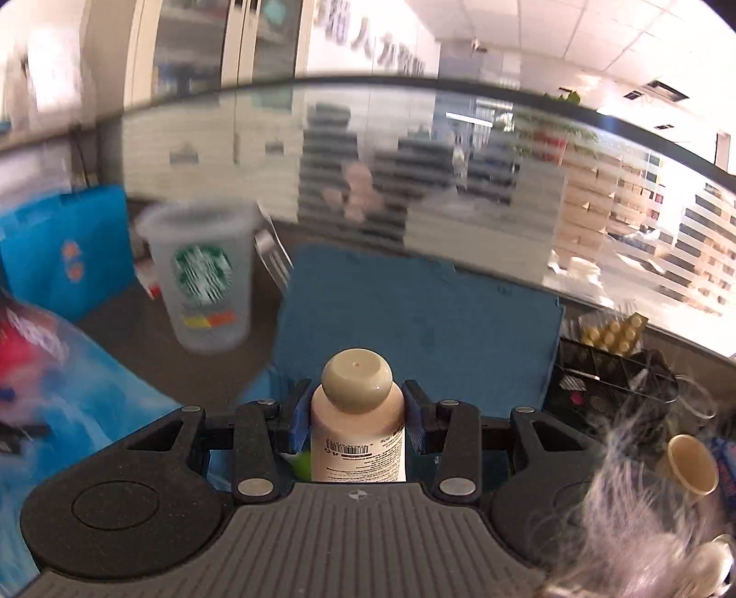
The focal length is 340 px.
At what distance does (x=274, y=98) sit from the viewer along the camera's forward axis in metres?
0.43

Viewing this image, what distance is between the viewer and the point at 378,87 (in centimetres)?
36.4

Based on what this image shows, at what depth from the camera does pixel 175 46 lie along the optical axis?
0.72m

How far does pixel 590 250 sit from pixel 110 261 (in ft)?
2.42

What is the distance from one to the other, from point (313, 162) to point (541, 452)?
459mm

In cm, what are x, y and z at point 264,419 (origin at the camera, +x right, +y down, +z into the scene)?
(-2.3, 2.9, 8.2)

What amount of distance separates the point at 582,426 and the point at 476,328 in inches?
8.62

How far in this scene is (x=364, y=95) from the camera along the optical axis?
378 mm

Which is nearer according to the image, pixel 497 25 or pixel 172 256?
pixel 172 256

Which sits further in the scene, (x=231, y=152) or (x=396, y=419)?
(x=231, y=152)

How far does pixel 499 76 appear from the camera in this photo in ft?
10.35

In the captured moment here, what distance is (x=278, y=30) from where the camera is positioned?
108.5 cm

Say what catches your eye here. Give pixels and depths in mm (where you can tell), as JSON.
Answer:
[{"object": "blue storage crate", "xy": [415, 322], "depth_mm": 248}, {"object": "small beige bottle", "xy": [356, 414], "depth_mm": 105}, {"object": "black mesh organiser", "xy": [612, 390]}]

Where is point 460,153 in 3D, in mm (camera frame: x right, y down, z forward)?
(123, -174, 358)

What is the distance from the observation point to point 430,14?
8.559 feet

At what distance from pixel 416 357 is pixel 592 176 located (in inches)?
11.32

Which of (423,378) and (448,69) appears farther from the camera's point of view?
(448,69)

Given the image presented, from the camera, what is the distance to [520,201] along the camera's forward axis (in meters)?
0.35
